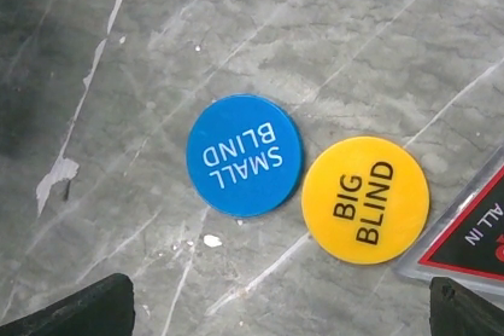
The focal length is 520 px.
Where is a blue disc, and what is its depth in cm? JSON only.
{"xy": [245, 148], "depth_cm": 21.4}
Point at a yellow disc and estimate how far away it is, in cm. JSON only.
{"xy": [365, 184], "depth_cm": 20.4}
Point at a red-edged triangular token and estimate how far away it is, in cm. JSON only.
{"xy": [493, 247], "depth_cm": 19.1}
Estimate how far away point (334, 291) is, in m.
0.217
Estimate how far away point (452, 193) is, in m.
0.202
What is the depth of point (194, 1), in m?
0.220
